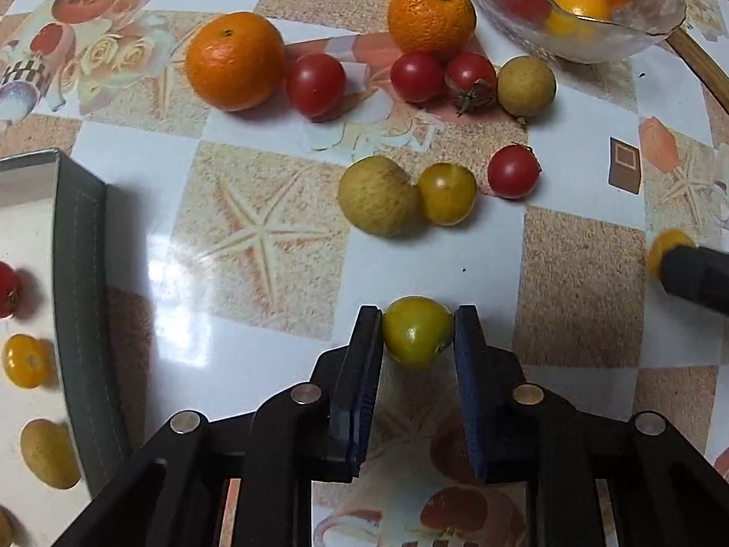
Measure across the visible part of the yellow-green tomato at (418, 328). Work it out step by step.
Actual span: about 2.2 cm
Edges: (418, 295), (418, 368)
Span in the image = 368 - 295 = 73 px
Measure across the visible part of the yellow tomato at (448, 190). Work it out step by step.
Actual span: about 2.2 cm
Edges: (443, 163), (455, 224)
Span in the image = sqrt((455 - 443)^2 + (224 - 163)^2) = 62 px
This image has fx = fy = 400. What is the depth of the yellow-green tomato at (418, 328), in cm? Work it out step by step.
Distance from the camera = focal length * actual span / span in the image = 400 * 2.2 / 73 = 12.1 cm
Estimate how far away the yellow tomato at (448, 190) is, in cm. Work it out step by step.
Distance from the camera = focal length * actual span / span in the image = 400 * 2.2 / 62 = 14.2 cm
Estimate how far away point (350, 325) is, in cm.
13.4
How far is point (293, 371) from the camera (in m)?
0.126
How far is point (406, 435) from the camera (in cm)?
12.7
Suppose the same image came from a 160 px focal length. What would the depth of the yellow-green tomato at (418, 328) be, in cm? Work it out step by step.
Distance from the camera = focal length * actual span / span in the image = 160 * 2.2 / 73 = 4.8 cm
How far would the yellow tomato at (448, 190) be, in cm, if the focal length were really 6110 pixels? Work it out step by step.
Distance from the camera = focal length * actual span / span in the image = 6110 * 2.2 / 62 = 216.8 cm
